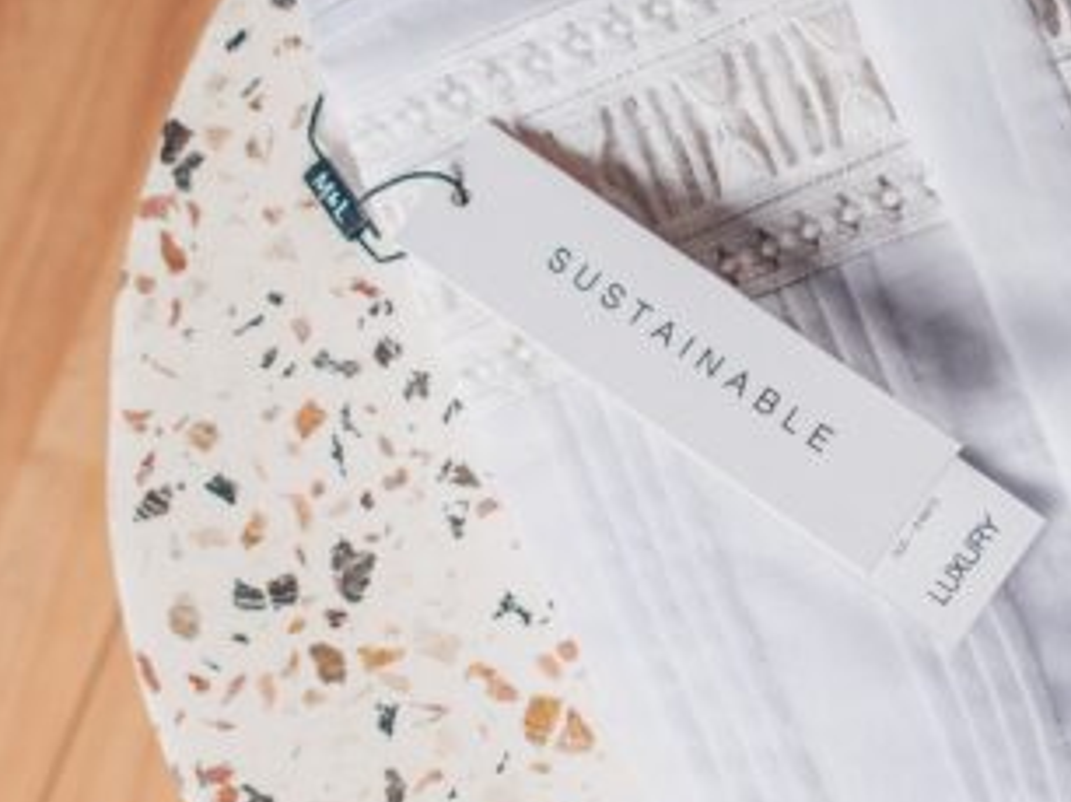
Question: What's the depth to the spot at (831, 499)?
[A] 1.412 m
[B] 0.465 m
[C] 0.811 m
Answer: [B] 0.465 m

Question: What's the depth to the white paper hang tag at pixel (726, 379)?
[A] 0.857 m
[B] 0.468 m
[C] 0.255 m
[D] 0.139 m
Answer: [B] 0.468 m

Question: What's the depth to the spot at (313, 492)?
[A] 1.110 m
[B] 0.525 m
[C] 0.249 m
[D] 0.118 m
Answer: [B] 0.525 m

Question: What's the depth to the spot at (659, 54)?
[A] 3.124 m
[B] 1.673 m
[C] 0.480 m
[D] 0.896 m
Answer: [C] 0.480 m

Question: What's the depth to the spot at (663, 478)?
[A] 1.916 m
[B] 0.474 m
[C] 0.953 m
[D] 0.236 m
Answer: [B] 0.474 m

Question: Tell me the distance between the spot at (659, 54) and the white paper hang tag at pixel (726, 379).
[A] 0.186 m
[B] 0.064 m
[C] 0.109 m
[D] 0.037 m
Answer: [B] 0.064 m

